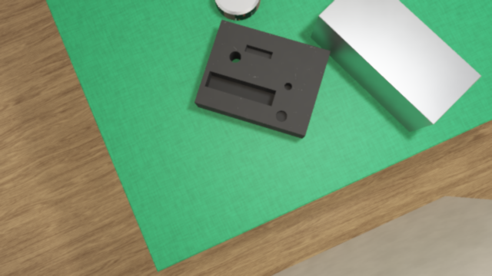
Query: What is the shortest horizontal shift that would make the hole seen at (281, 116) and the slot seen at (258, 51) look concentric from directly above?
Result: roughly 120 mm
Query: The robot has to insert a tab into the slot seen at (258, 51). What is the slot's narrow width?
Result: roughly 13 mm
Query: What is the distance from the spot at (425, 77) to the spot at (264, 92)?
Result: roughly 265 mm
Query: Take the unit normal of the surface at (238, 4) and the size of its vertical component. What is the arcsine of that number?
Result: roughly 90 deg
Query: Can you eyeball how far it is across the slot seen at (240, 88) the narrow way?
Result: roughly 28 mm
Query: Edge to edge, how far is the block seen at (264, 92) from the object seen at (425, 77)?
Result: roughly 8 mm
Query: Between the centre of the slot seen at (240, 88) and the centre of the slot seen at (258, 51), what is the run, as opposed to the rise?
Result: roughly 73 mm
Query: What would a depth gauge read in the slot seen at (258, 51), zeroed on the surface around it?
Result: roughly 16 mm
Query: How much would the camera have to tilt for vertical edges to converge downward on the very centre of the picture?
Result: roughly 6 deg
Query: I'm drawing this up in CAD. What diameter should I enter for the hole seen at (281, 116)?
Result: roughly 20 mm
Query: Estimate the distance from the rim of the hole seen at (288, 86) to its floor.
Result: roughly 21 mm
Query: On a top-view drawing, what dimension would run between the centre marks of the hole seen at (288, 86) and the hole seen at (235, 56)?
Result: roughly 106 mm
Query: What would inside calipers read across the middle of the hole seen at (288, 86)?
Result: roughly 13 mm
